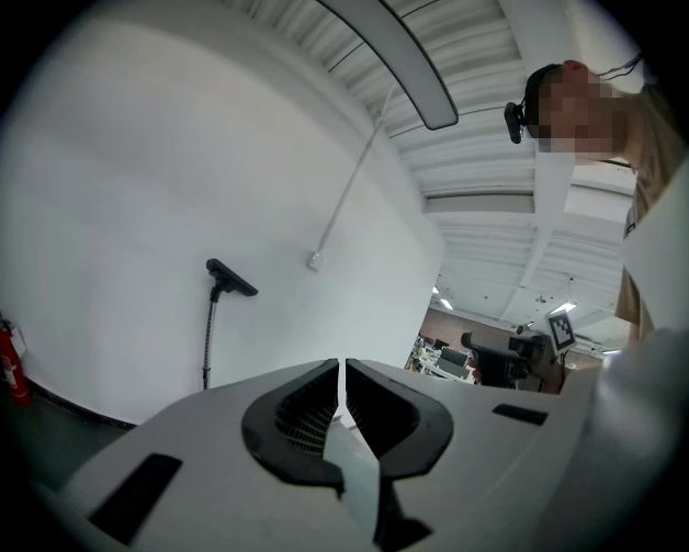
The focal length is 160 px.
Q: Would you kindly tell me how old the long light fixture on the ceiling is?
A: Sorry, its age can't be told from the photo.
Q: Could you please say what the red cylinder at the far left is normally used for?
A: It looks like a fire extinguisher, which is normally used to put out small fires.
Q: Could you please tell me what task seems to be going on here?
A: Holding a pale, flat item with a gripper
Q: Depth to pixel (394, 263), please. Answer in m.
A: 1.4 meters.
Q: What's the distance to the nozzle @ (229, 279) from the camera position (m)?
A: 0.6 meters.
